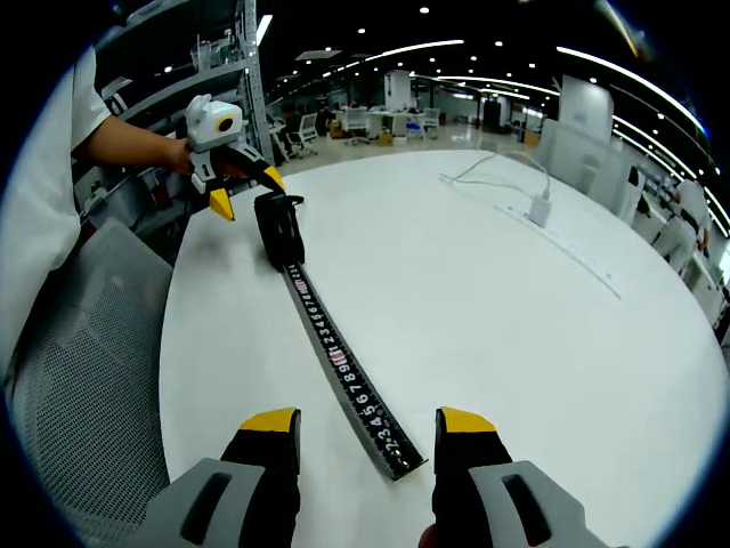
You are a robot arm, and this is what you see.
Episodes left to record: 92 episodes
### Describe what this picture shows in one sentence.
A gripper hovers over a white table where a black tape measure is pulled out, while a person at the left holds another gripper near its case in a large office-like room.

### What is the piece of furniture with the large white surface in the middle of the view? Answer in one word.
Table

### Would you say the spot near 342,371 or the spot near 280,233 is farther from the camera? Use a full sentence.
Between the spot near 342,371 and the spot near 280,233, the greater distance from the camera belongs to the spot near 280,233.

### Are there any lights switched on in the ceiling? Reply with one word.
Yes

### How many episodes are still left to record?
There are 92 episodes left to record.

